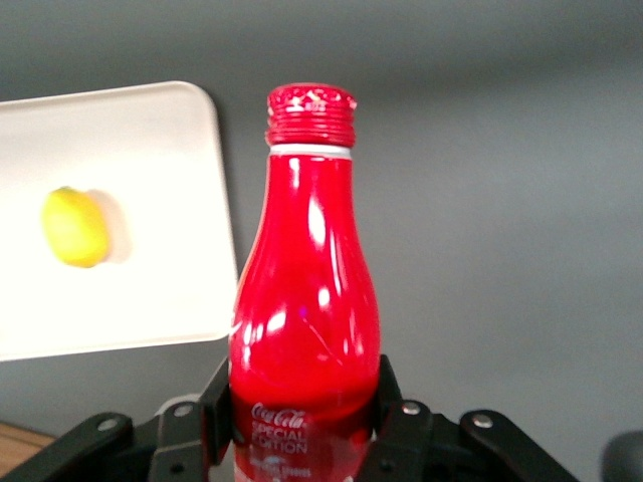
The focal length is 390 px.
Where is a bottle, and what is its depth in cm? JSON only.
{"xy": [304, 335], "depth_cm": 10.5}
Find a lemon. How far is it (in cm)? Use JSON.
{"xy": [76, 233], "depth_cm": 35.1}
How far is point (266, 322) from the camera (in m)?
0.108
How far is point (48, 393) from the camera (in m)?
0.418
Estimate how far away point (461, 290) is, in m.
0.406
